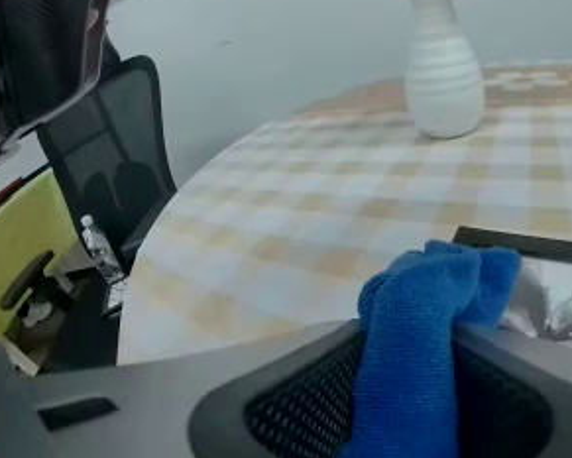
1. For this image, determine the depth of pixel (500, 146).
Close to 25.4 cm.
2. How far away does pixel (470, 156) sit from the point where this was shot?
26.3 cm, roughly.
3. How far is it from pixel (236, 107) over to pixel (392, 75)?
That's roughly 69.8 cm.
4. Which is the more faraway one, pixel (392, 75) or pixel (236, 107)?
It's pixel (236, 107).
